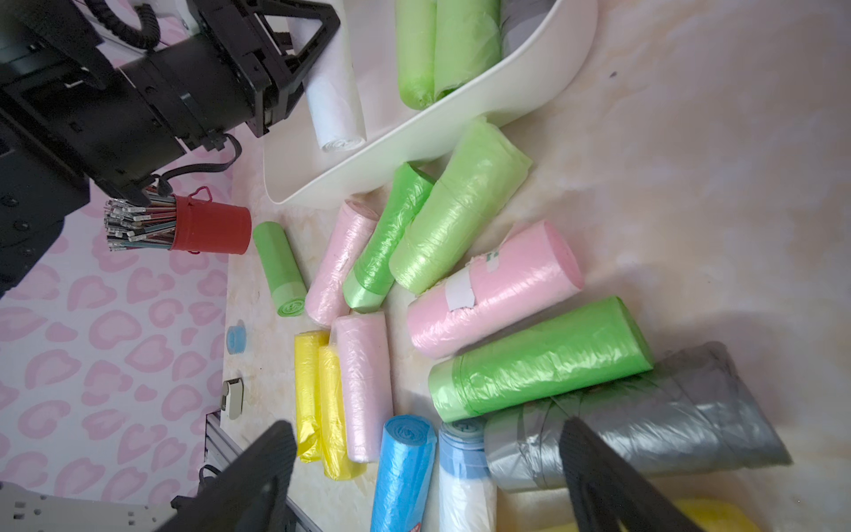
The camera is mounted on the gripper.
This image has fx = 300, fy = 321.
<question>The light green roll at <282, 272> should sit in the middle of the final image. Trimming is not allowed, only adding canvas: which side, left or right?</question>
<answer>left</answer>
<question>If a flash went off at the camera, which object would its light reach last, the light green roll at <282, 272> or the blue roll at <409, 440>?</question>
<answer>the light green roll</answer>
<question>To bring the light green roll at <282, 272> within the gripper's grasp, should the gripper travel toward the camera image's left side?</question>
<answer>yes</answer>
